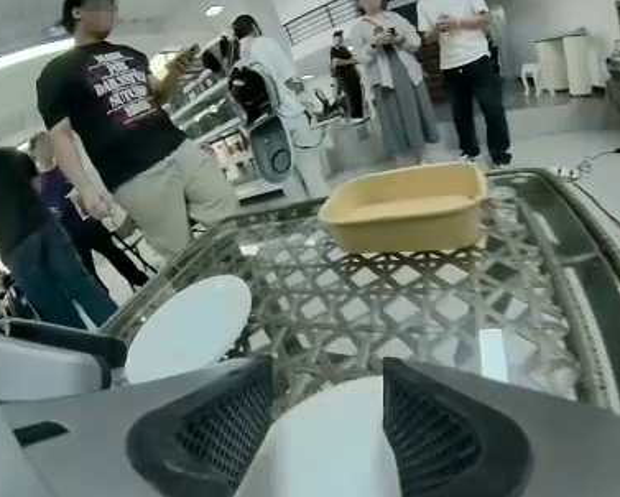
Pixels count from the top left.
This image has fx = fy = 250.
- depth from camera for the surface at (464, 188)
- 248 mm or so.
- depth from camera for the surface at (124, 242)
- 2017 mm or so.
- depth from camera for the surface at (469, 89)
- 1444 mm or so.
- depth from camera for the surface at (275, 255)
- 354 mm or so.
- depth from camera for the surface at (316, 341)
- 205 mm or so.
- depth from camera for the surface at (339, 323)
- 212 mm or so.
